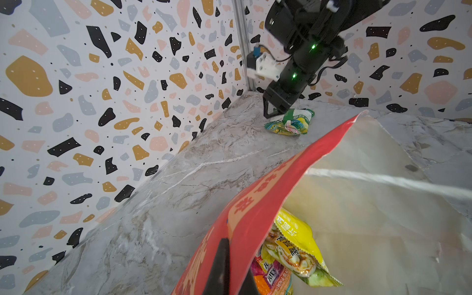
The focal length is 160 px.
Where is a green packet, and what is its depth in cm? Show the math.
Location: (290, 123)
Edges: (270, 122), (309, 122)
Span in the image = 309 − 270 = 39 px
Actual span ≈ 11.7 cm
Depth = focal length × actual span / span in the image = 160 × 11.7 / 39 = 48.0 cm
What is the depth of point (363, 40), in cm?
46.2
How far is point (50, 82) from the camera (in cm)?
33.9
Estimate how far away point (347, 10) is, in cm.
20.5
